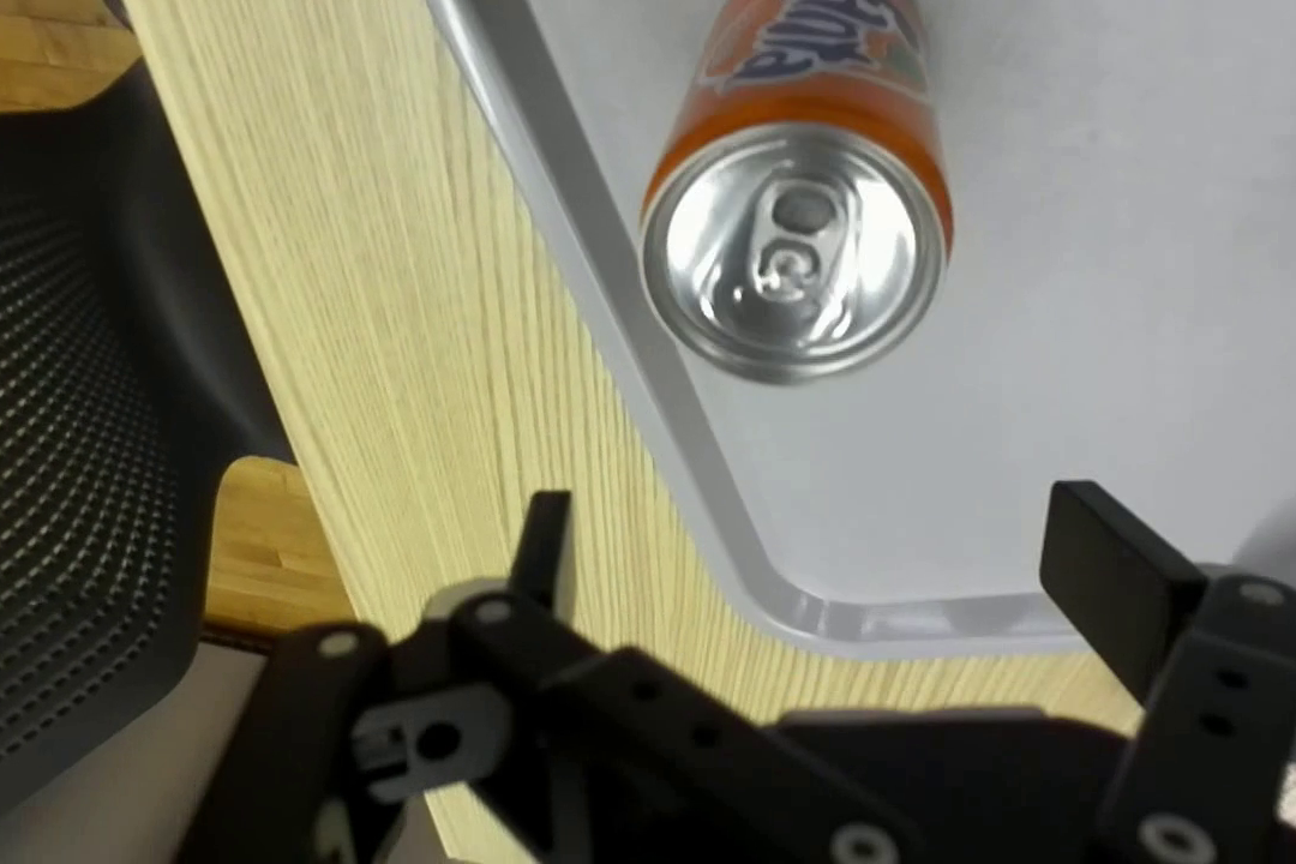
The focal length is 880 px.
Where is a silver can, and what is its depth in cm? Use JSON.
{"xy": [795, 238], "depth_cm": 15.3}
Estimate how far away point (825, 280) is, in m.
0.156
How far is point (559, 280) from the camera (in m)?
0.297
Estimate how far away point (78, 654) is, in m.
0.627
